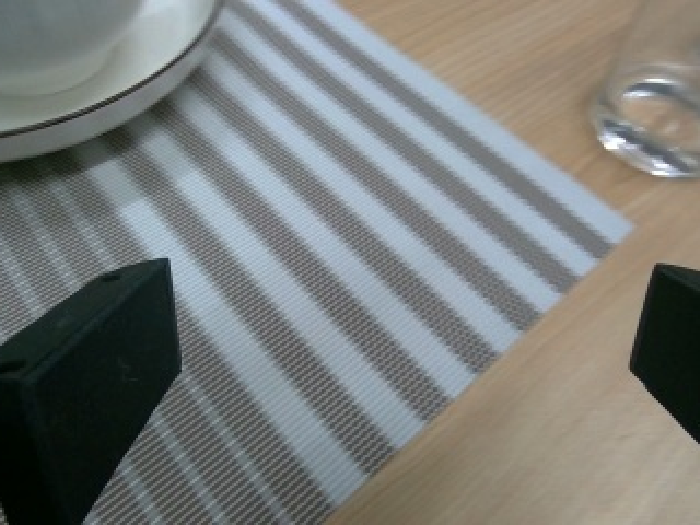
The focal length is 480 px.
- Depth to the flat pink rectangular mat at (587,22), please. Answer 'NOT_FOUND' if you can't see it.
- NOT_FOUND
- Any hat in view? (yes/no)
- no
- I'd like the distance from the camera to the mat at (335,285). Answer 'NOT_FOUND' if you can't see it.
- 16.3 centimeters or so.
